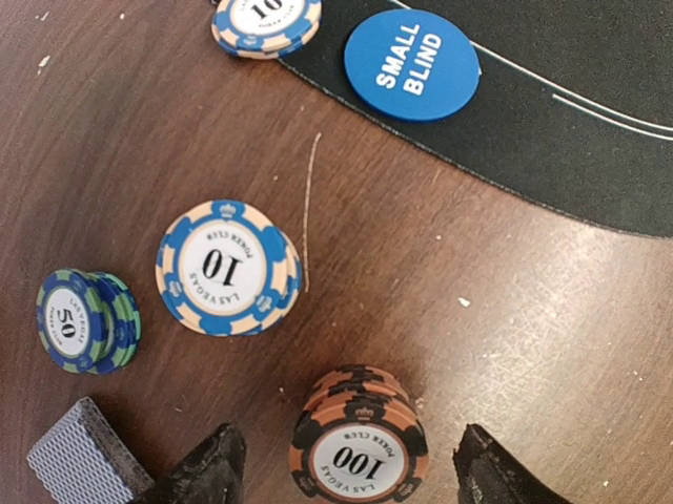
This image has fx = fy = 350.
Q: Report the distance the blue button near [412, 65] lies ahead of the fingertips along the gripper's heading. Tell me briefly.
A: 66 millimetres more.
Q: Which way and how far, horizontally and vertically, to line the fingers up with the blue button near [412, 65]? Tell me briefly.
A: About 22 millimetres to the right and 104 millimetres up.
